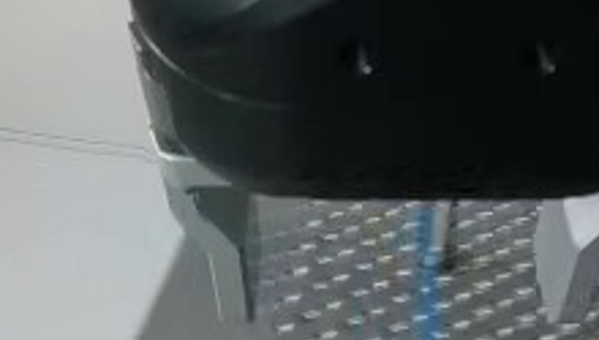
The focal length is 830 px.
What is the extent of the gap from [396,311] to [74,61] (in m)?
1.325

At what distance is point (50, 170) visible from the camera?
65.14 inches

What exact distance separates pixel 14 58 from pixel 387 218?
133.5cm

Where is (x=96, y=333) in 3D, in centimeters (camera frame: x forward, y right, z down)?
(129.8, -31.8, 25.7)

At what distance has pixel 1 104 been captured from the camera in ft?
5.540

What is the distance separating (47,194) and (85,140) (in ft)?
0.522

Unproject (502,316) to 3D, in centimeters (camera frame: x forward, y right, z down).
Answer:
(38.4, 9.6, 6.9)

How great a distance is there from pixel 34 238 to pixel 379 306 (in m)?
1.207

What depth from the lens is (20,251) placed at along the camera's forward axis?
4.754ft

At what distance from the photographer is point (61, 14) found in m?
1.548

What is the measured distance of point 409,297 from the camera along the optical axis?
394 millimetres

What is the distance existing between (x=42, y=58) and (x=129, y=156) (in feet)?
0.803

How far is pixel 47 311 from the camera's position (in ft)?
4.381

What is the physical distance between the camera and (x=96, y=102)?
1640 mm

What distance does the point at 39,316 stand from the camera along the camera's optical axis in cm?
132.4

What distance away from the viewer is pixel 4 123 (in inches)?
67.49

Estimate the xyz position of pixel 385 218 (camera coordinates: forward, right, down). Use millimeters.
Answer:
(444, 46, 26)
